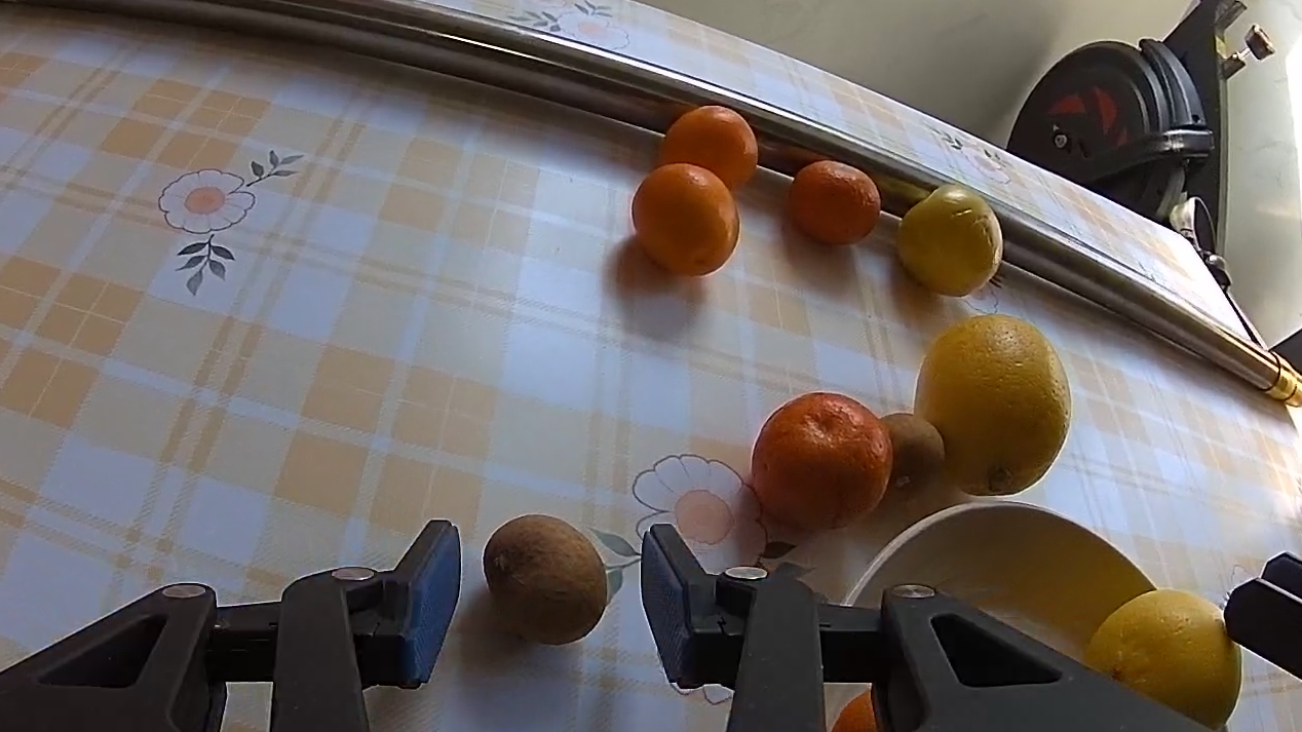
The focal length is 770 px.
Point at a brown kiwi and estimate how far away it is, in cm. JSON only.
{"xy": [544, 579], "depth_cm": 15.3}
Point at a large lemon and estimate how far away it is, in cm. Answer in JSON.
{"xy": [994, 403], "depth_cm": 20.2}
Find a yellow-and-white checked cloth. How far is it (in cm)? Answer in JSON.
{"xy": [151, 333], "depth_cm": 18.8}
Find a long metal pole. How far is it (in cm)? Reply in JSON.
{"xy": [355, 7], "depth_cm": 28.0}
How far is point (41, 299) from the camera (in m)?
0.184
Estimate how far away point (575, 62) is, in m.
0.293
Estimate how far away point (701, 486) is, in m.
0.207
